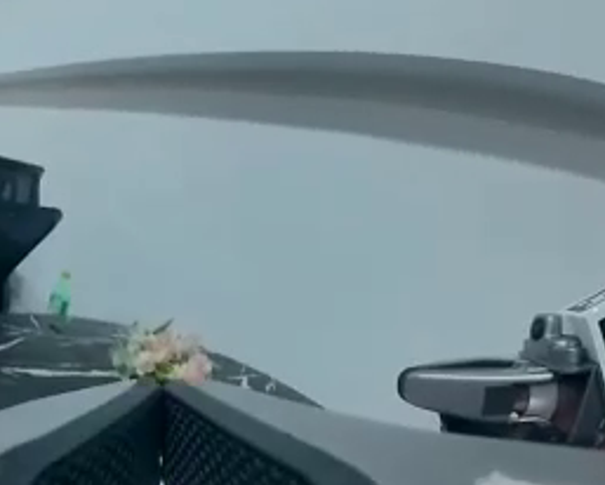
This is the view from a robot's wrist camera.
point-to-point distance the spot at (173, 52)–the spot at (257, 41) (cm)	30
depth to the spot at (295, 191) (cm)	104
estimated depth of the spot at (173, 52) (cm)	101
distance camera to the spot at (297, 154) (cm)	104
